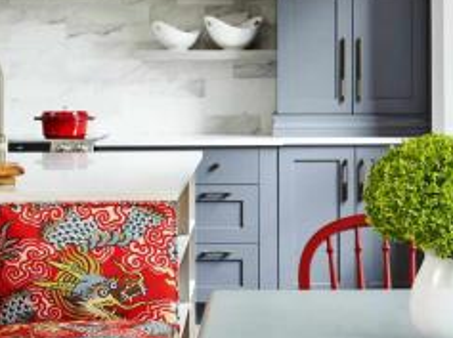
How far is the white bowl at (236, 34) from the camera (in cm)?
669.1
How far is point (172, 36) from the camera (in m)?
6.707
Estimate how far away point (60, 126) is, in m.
5.266
